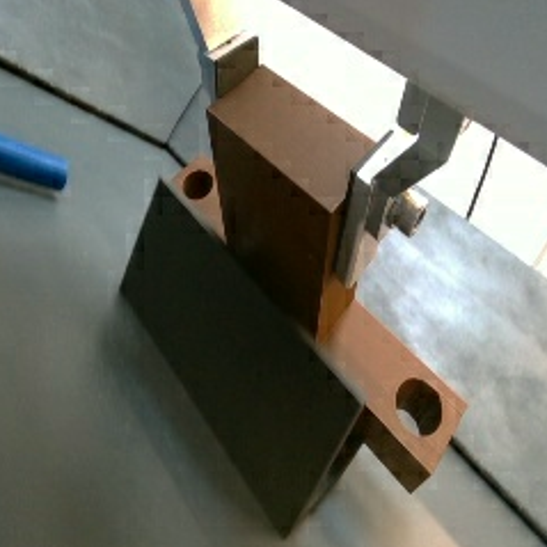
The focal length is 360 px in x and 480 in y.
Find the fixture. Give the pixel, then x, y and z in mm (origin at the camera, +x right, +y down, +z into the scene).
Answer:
(232, 367), at (-16, 28, 142)

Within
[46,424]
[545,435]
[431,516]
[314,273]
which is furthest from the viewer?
[545,435]

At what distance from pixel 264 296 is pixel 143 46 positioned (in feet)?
1.46

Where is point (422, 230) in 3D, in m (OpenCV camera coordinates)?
(0.174, -0.038, 0.421)

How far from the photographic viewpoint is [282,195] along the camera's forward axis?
12.4cm

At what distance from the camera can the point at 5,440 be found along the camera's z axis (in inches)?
3.70

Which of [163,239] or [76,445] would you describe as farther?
[163,239]

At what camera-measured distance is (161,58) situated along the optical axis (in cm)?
50.0

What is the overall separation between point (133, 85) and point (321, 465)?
451 mm

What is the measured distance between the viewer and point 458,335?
0.35 metres

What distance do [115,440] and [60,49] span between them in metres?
0.38

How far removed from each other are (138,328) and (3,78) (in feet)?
0.91

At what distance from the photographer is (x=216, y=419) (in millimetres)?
145

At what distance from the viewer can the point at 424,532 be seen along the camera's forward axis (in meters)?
0.19

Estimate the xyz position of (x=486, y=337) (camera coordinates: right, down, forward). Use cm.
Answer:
(20.8, 4.7, 35.2)

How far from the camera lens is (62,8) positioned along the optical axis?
1.240ft

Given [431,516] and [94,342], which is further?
[431,516]

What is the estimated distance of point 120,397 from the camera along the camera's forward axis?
0.13 m
